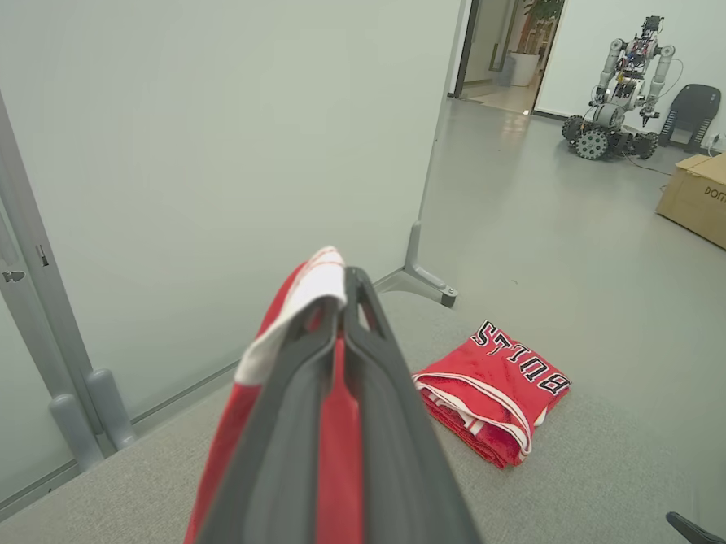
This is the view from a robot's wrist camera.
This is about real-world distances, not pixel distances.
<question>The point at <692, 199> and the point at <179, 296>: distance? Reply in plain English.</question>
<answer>About 7.8 feet apart.</answer>
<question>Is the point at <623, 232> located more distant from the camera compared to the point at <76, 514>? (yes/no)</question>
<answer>Yes</answer>
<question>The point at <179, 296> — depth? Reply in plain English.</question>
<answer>The depth is 2.4 feet.</answer>
